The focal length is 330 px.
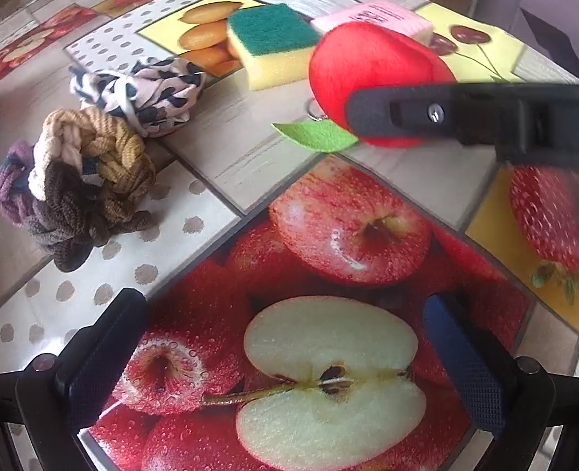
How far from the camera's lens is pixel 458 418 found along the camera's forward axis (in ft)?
0.304

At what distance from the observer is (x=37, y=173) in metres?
0.091

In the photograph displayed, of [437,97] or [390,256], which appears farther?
[390,256]

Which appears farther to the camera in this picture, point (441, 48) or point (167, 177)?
point (441, 48)

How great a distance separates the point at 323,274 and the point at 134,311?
2.63 inches

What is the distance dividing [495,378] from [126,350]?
0.103 meters

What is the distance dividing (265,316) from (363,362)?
0.121 feet

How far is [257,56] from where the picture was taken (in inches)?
5.96

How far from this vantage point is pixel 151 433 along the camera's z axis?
90 mm

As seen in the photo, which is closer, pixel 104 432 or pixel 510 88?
pixel 510 88

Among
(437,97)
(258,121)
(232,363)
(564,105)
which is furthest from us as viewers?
(258,121)

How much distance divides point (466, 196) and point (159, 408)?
0.152 meters

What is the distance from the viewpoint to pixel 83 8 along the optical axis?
26.1cm

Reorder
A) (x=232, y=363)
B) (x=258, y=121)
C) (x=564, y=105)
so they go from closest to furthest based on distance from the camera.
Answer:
(x=564, y=105)
(x=232, y=363)
(x=258, y=121)

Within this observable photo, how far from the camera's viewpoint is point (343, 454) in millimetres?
89

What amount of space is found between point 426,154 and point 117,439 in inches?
7.01

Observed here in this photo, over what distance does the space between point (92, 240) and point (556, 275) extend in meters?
0.195

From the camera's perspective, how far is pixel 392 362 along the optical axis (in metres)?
0.104

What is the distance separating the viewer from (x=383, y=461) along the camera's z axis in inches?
3.44

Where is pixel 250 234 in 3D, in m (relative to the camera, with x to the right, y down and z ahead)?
(-0.015, 0.000, 0.128)

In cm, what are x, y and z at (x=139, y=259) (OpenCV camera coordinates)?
(-5.9, 1.0, 12.2)

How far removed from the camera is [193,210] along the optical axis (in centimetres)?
13.4

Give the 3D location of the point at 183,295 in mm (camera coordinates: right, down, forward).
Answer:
(-38, 22, 116)
